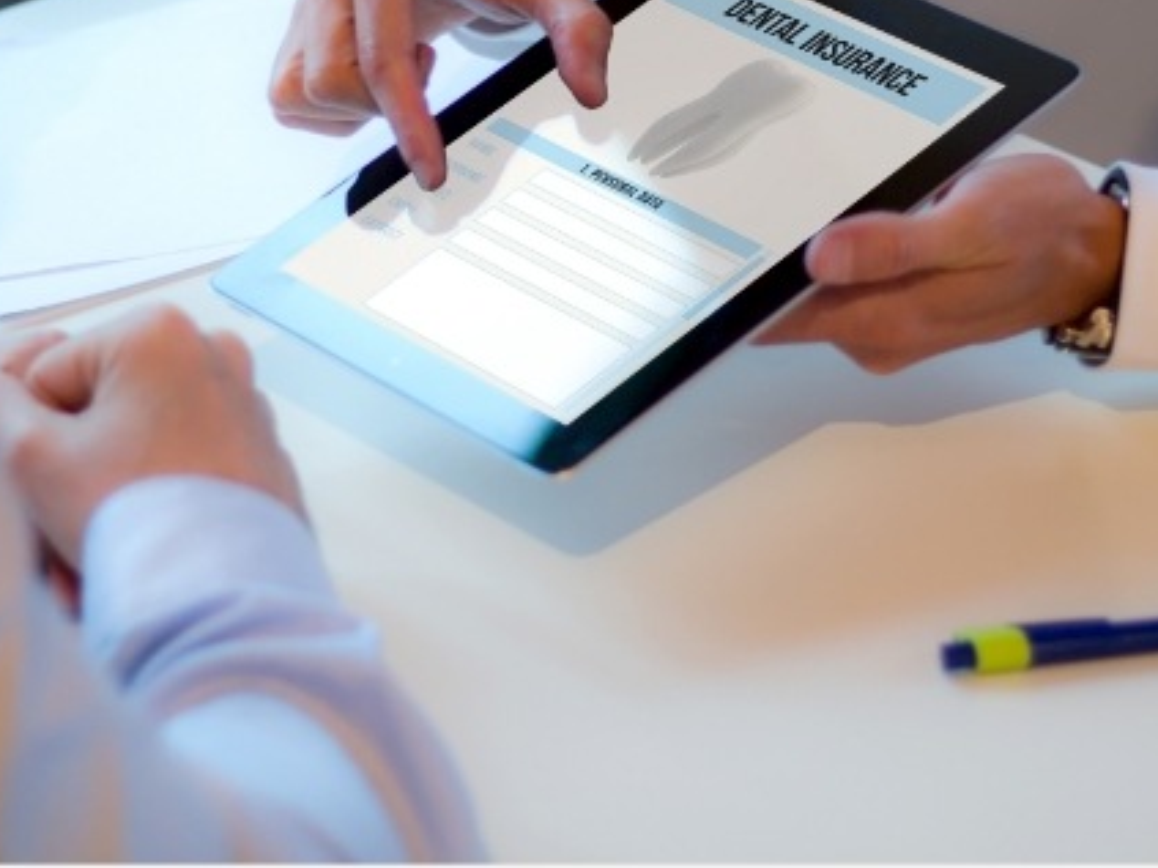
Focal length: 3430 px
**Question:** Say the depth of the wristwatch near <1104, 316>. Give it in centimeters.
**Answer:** About 105 cm.

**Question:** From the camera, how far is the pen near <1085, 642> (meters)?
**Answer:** The camera is 0.95 m from the pen near <1085, 642>.

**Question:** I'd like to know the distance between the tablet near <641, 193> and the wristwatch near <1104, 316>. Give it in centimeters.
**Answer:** Approximately 15 cm.

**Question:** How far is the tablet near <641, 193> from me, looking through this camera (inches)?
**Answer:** Maybe 40 in.

